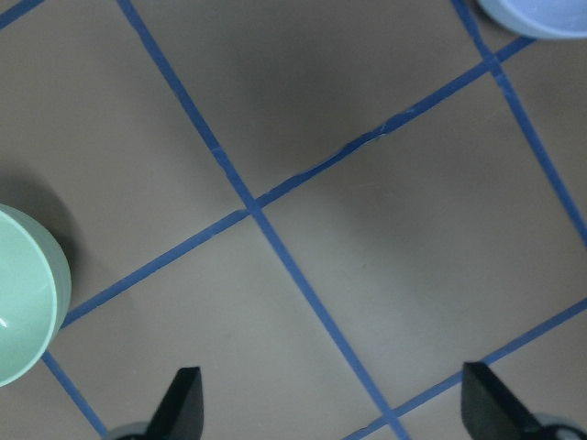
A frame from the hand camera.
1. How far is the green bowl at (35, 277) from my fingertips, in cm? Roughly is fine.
about 32 centimeters
